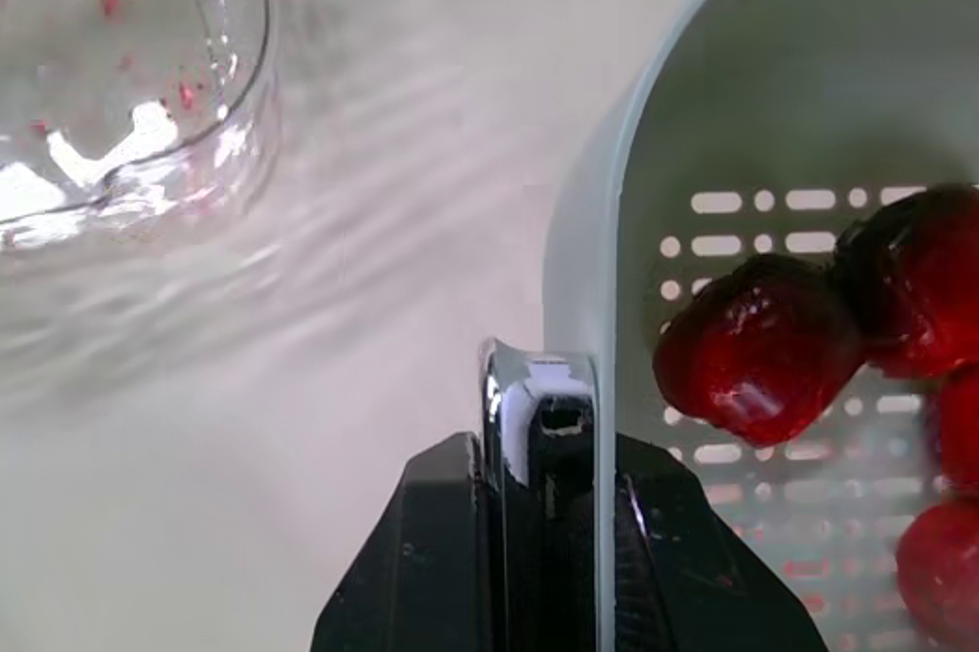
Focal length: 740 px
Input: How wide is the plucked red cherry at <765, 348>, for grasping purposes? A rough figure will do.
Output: I'd estimate 3 centimetres.
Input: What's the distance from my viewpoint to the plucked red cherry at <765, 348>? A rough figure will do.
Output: About 12 centimetres from the camera.
